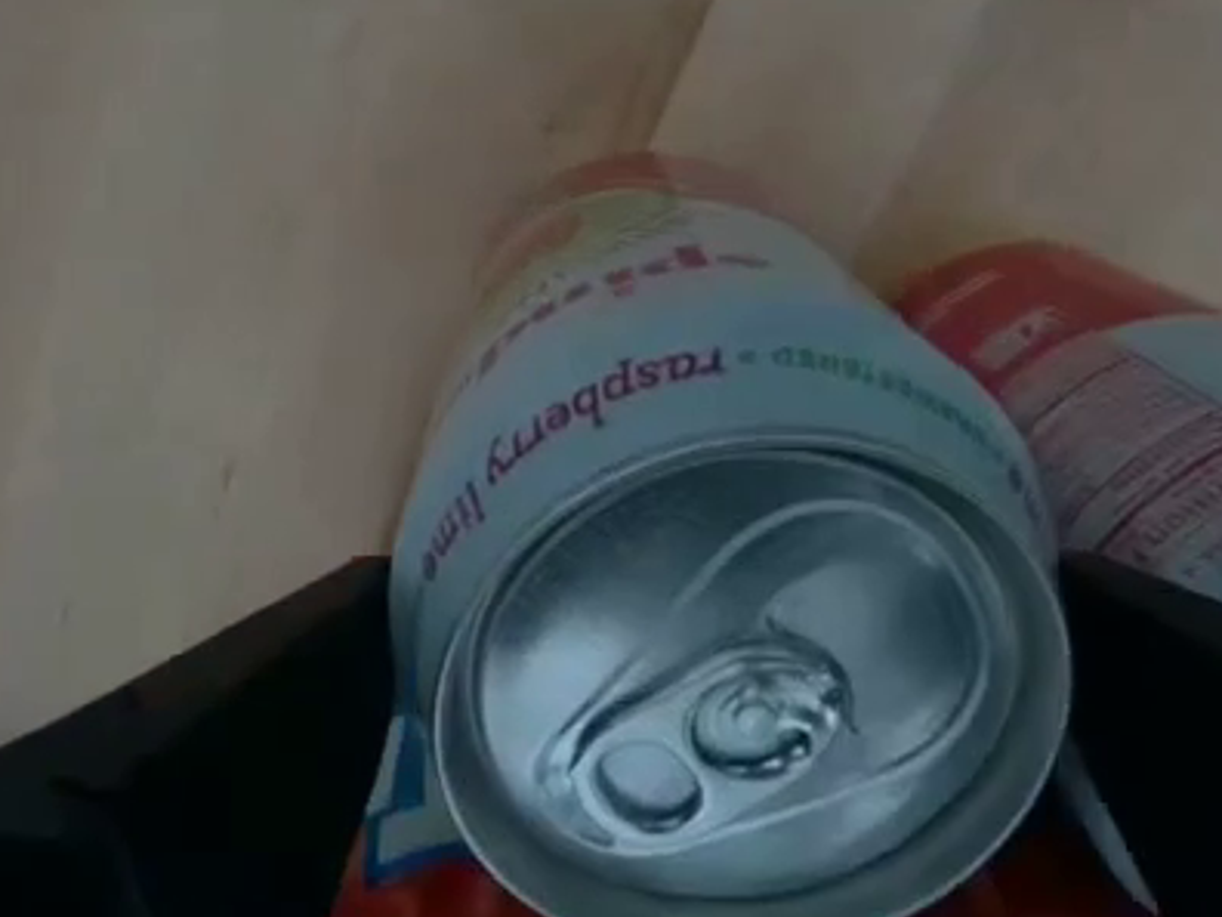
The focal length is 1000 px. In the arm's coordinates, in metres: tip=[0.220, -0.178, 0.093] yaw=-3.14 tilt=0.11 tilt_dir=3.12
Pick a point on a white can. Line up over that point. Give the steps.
White can: pixel (726, 606)
Where the gripper would land: (713, 606)
Gap right in the image ≈ -0.002 m
Gap up in the image ≈ 0.010 m
Image right, in the arm's axes = (cos(yaw), sin(yaw)) = (cos(-3.14), sin(-3.14)) = (-1.000, -0.002)
Image up, in the arm's axes = (-sin(yaw), cos(yaw)) = (0.002, -1.000)
Move = gap right × image right + gap up × image up = -0.002 × (-1.000, -0.002) + 0.010 × (0.002, -1.000) = (0.002, -0.010) m
New position = tip + move = (0.220, -0.178) + (0.002, -0.010) = (0.222, -0.188) m
Length of the move = √(0.002² + (-0.010)²) = 0.010 m
Lined up already (within 0.02 m)? 0.010 < 0.02, so yes
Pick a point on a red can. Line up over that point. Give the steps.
Red can: pixel (1174, 452)
Where the gripper would land: (713, 606)
Gap right in the image ≈ 0.055 m
Gap up in the image ≈ 0.014 m
Image right, in the arm's axes = (cos(yaw), sin(yaw)) = (cos(-3.14), sin(-3.14)) = (-1.000, -0.002)
Image up, in the arm's axes = (-sin(yaw), cos(yaw)) = (0.002, -1.000)
Move = gap right × image right + gap up × image up = 0.055 × (-1.000, -0.002) + 0.014 × (0.002, -1.000) = (-0.055, -0.014) m
New position = tip + move = (0.220, -0.178) + (-0.055, -0.014) = (0.165, -0.192) m
Length of the move = √((-0.055)² + (-0.014)²) = 0.057 m
Lined up already (within 0.02 m)? 0.057 ≥ 0.02, so no
